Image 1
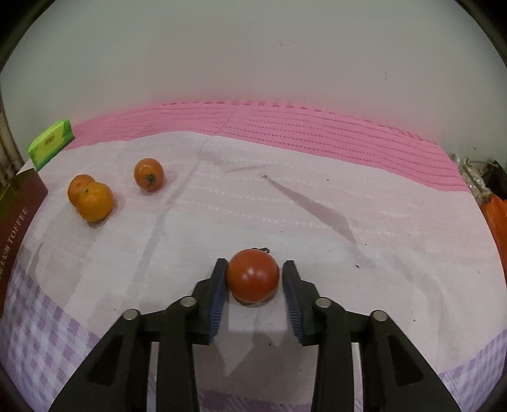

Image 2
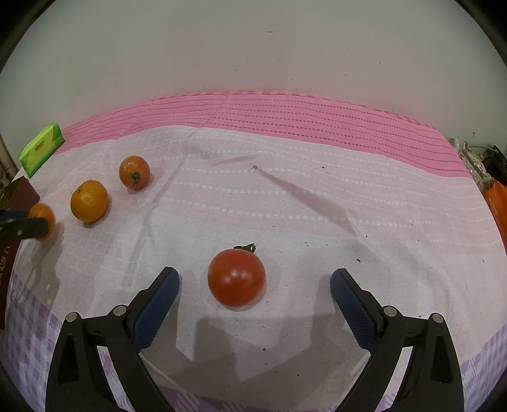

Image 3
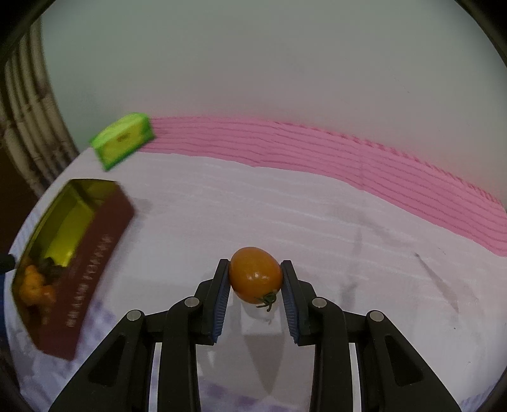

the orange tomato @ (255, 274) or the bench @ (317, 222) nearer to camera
the orange tomato

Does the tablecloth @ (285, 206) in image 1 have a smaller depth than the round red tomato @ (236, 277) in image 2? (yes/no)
no

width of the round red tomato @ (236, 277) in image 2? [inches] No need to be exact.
1 inch

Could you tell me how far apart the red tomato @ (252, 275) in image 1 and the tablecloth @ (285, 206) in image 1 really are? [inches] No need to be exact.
3 inches

